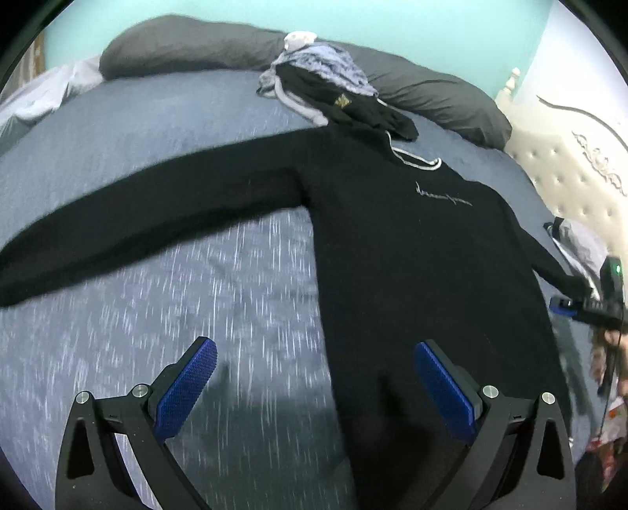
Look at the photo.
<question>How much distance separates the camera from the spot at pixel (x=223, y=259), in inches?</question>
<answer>Roughly 7.2 in.</answer>
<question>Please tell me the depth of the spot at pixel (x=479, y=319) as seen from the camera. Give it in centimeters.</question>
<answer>Roughly 20.7 cm.</answer>
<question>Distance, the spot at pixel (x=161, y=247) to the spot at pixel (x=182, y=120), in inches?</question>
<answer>Roughly 11.3 in.</answer>
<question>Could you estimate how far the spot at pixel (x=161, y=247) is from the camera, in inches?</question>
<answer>Roughly 6.6 in.</answer>
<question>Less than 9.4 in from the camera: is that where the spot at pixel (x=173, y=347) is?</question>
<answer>Yes.</answer>
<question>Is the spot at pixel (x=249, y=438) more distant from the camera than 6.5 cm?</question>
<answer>Yes.</answer>
